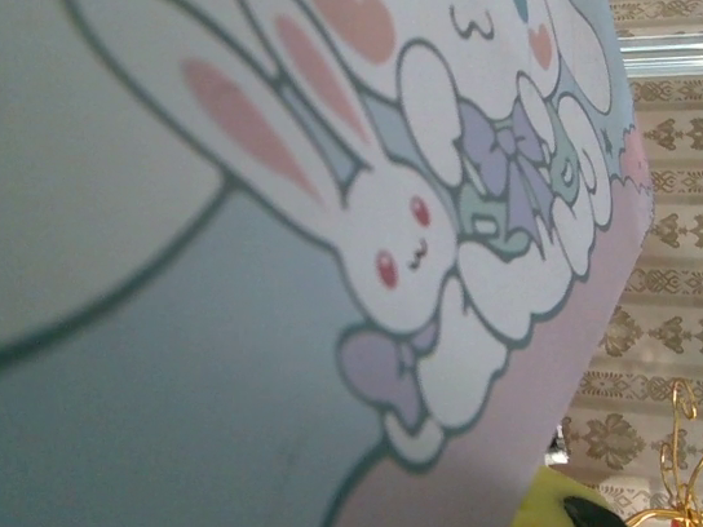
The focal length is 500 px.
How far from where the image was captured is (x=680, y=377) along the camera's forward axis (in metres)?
0.62

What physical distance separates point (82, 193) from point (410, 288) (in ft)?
0.13

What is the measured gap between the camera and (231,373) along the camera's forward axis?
0.166 feet

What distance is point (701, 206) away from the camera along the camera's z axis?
2.155 feet

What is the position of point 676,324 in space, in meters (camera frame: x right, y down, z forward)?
(0.416, 0.078, 0.631)

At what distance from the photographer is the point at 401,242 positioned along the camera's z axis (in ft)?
0.22

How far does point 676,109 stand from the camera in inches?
27.42

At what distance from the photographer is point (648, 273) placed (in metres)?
0.65

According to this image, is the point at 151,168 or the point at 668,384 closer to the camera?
the point at 151,168

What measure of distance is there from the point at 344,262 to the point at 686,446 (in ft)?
2.33

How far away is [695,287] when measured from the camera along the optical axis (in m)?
0.64

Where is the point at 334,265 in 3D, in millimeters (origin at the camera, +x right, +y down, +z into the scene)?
(-2, 0, 60)

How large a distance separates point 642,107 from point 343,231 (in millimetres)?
803

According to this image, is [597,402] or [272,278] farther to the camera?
[597,402]

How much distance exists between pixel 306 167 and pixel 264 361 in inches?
0.91

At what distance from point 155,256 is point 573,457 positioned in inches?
27.35

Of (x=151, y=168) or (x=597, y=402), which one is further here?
(x=597, y=402)

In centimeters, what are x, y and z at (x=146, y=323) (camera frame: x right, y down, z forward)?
(-1.9, 0.6, 4.7)

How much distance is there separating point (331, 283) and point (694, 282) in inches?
28.73

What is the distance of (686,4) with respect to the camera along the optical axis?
64.1 centimetres

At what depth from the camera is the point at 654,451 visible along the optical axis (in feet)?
1.99
